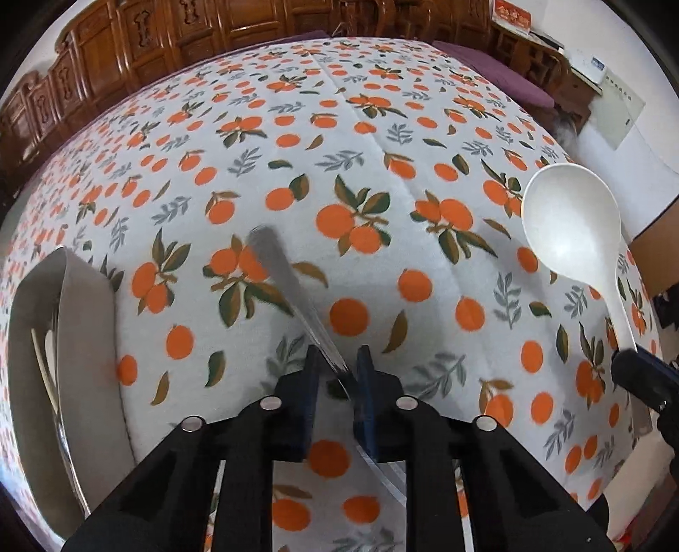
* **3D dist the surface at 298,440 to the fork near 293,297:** 0.09 m.
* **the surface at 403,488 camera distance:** 0.10 m.
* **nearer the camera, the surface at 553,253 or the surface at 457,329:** The surface at 553,253.
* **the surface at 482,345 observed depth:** 0.13 m.
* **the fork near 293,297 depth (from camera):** 0.14 m.
